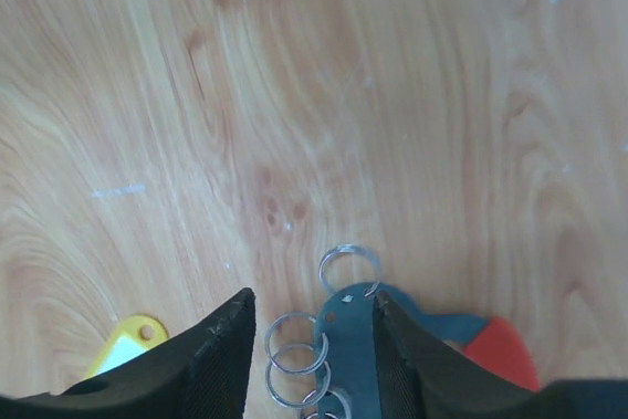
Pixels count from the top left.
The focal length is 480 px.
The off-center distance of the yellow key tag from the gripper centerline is 7.1cm to the left.
